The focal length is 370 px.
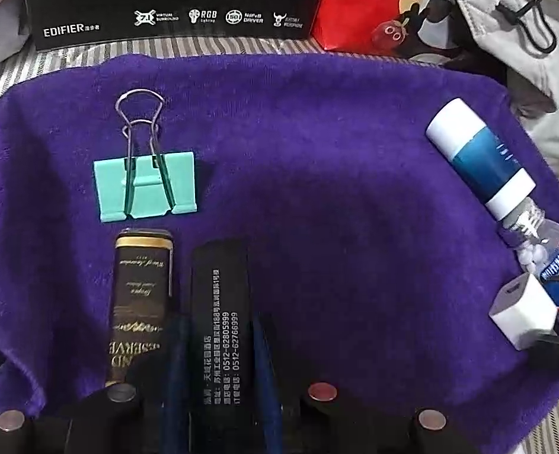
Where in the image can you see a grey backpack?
(550, 55)

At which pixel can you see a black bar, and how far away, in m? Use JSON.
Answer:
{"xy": [218, 329], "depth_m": 0.114}

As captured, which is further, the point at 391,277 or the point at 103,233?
the point at 391,277

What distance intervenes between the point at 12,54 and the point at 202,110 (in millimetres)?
155

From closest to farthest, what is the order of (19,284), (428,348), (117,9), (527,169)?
(19,284)
(428,348)
(117,9)
(527,169)

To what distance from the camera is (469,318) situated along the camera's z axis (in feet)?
0.54

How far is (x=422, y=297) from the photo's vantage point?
164 millimetres

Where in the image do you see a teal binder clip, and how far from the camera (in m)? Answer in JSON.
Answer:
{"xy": [144, 186], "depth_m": 0.139}

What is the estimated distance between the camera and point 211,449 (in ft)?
0.31

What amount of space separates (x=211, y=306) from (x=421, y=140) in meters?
0.18

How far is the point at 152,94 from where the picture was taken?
156 millimetres

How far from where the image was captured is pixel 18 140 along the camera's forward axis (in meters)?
0.12

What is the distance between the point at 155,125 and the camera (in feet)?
0.54

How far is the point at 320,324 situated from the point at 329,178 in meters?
0.08

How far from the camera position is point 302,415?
0.08m

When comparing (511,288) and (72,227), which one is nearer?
(72,227)

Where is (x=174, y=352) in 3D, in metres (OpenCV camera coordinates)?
(-0.029, 0.035, 0.094)

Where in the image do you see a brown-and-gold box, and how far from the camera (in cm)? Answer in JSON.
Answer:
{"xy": [140, 293], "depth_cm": 12.2}

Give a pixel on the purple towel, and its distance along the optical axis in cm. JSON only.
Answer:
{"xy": [343, 204], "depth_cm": 17.8}

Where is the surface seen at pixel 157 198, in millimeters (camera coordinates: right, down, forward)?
(-50, -12, 143)

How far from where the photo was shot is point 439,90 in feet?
0.74

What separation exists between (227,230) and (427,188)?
0.12 metres
